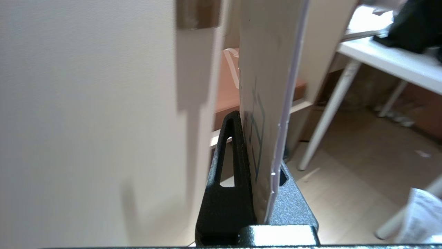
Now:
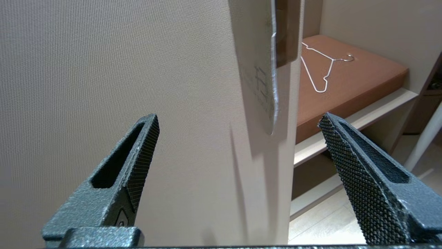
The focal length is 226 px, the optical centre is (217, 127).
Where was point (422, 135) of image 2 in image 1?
[312, 138]
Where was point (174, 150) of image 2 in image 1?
[106, 80]
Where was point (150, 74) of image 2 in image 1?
out of view
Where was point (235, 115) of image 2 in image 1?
[166, 64]
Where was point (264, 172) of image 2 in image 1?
[186, 132]
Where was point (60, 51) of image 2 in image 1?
out of view
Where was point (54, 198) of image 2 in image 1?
out of view
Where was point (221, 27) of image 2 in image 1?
out of view
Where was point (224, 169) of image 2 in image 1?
[151, 116]
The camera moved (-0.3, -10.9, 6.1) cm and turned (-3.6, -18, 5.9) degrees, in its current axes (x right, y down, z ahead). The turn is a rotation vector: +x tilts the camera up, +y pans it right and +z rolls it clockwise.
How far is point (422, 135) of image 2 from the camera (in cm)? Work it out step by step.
Match in image 1: (312, 138)
Lens distortion: too large to triangulate
Estimated depth ≈ 86.5 cm
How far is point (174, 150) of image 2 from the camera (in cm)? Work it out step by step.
Match in image 1: (106, 80)
Lens distortion: small
With the camera's turn undone = (106, 80) rotated by (3.6, 18, -5.9) degrees = (179, 78)
Parallax in y = 78 - 150 = -72 px
Pixels from centre = 78 - 127 = -49 px
Depth = (focal length × move down - pixels from centre × move ahead) / parallax = (226 × (-10.9) - (-49) × 6.1) / (-72) = (-2463.4 - (-298.9)) / (-72) = -2164.5 / (-72) = 30.1 cm
